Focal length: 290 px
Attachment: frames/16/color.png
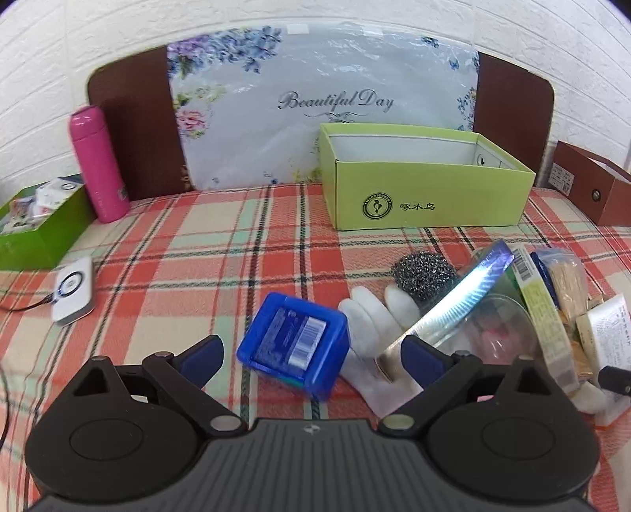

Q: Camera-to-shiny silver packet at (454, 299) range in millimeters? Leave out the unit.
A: 188
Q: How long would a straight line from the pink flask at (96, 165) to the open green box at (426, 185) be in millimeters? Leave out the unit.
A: 469
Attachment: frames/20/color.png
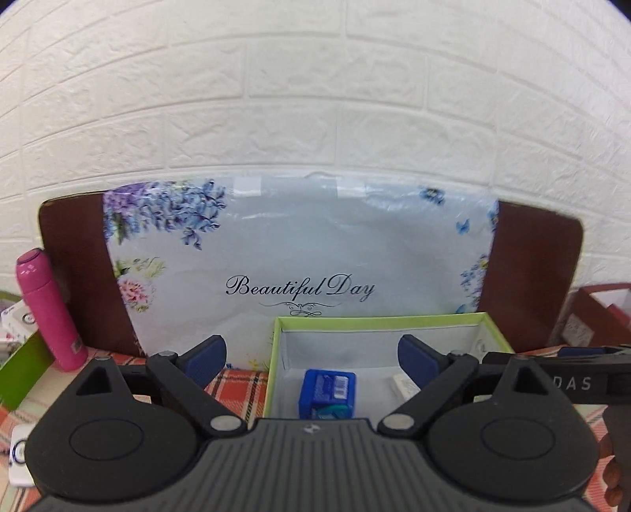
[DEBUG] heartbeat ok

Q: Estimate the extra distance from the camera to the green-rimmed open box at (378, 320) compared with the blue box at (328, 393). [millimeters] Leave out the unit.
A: 62
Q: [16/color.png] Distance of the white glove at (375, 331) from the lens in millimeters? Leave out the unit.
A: 238
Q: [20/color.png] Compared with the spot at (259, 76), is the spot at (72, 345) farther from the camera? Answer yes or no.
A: Yes
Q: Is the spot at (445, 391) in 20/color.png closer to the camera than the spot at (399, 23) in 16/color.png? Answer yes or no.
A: Yes
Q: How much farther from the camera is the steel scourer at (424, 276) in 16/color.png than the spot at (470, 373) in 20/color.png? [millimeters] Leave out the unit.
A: 161
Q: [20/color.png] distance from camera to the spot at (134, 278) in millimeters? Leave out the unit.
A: 329
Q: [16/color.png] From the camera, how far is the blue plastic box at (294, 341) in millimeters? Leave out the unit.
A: 172
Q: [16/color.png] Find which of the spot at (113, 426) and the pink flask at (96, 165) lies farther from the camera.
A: pink flask at (96, 165)
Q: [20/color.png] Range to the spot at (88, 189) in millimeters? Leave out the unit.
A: 304
